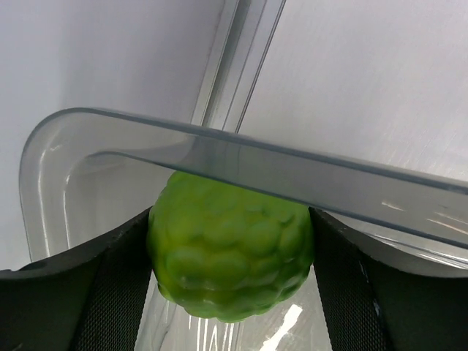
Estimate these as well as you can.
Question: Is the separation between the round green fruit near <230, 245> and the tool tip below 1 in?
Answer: no

